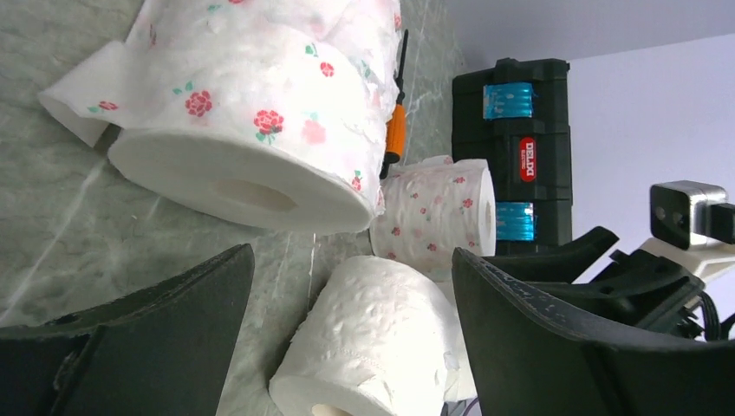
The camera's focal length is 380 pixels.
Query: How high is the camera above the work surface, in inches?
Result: 6.8 inches
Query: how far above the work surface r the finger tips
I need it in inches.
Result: 4.0 inches
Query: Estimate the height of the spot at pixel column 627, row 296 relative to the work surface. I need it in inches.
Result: 8.4 inches
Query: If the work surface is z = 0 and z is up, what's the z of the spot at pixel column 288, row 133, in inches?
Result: 3.7 inches
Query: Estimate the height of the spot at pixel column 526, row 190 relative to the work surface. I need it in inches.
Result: 5.4 inches
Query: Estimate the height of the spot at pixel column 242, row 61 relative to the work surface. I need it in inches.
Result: 3.2 inches
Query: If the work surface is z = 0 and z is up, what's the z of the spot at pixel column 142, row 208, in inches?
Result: 0.0 inches
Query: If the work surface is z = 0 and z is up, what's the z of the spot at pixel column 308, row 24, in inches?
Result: 3.8 inches
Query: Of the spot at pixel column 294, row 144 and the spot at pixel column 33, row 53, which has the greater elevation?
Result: The spot at pixel column 294, row 144
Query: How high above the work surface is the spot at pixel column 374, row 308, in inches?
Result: 2.7 inches
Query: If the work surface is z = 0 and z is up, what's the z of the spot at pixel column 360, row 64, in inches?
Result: 4.2 inches
